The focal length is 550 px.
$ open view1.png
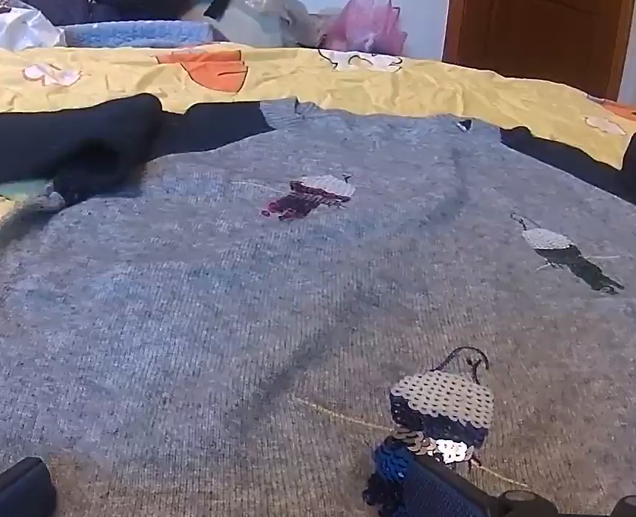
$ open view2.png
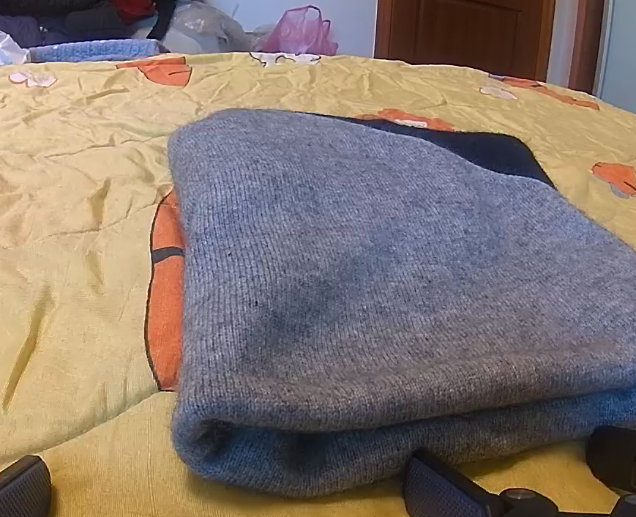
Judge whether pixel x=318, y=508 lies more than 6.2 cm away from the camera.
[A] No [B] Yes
B
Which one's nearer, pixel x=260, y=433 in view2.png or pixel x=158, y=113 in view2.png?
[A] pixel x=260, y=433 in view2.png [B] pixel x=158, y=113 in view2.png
A
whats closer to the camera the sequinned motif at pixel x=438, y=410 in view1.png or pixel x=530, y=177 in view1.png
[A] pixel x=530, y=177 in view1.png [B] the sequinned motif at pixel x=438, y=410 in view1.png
B
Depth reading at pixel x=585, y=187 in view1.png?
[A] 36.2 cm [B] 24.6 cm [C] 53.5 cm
A
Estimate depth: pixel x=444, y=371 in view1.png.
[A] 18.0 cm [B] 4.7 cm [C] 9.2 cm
A
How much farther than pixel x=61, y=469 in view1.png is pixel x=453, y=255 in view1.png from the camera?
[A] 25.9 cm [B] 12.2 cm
B
